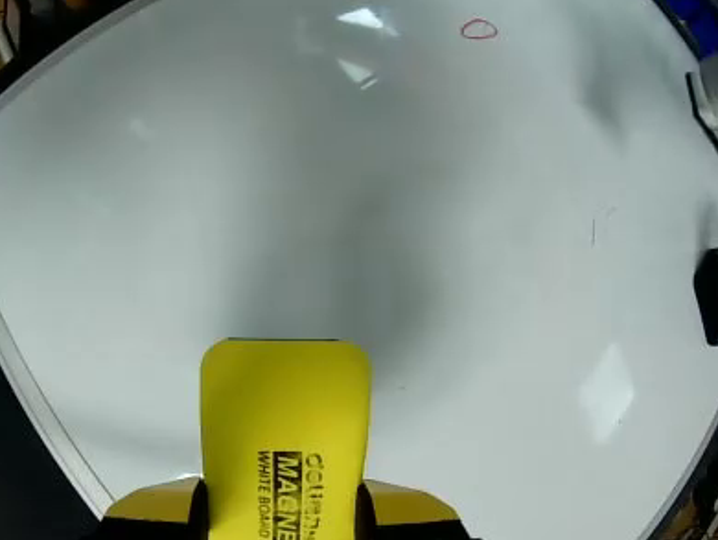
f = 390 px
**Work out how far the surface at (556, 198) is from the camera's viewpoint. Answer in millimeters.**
around 228 mm

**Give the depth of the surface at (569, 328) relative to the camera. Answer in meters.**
around 0.215 m

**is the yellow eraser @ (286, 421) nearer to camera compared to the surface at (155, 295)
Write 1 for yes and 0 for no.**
1

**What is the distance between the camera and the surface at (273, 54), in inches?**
around 8.0 in

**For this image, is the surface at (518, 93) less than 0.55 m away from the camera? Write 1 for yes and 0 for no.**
1

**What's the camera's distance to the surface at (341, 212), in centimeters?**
around 19.5 cm

